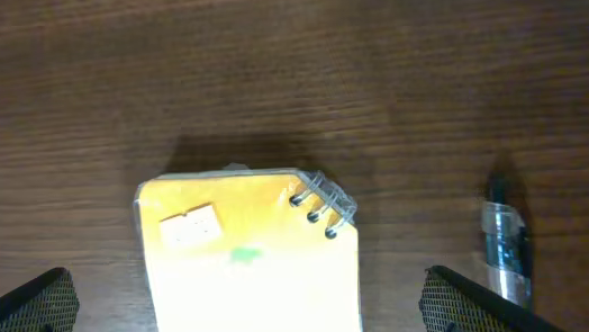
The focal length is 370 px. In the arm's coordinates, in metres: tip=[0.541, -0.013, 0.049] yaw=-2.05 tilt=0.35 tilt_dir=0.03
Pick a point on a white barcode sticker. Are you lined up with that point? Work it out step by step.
White barcode sticker: pixel (189, 230)
Going straight down, the gripper lands at: (269, 236)
Error right in the image ≈ -0.030 m
Error up in the image ≈ 0.000 m
Image right, in the arm's axes = (cos(yaw), sin(yaw)) = (cos(-2.05), sin(-2.05)) = (-0.461, -0.887)
Image up, in the arm's axes = (-sin(yaw), cos(yaw)) = (0.887, -0.461)
Move = error right × image right + error up × image up = -0.030 × (-0.461, -0.887) + 0.000 × (0.887, -0.461) = (0.014, 0.027) m
Goal = tip + move = (0.541, -0.013) + (0.014, 0.027) = (0.555, 0.014) m
Distance to move = √(0.014² + 0.027²) = 0.030 m
Lined up (within 0.02 m)? 0.030 ≥ 0.02, so no
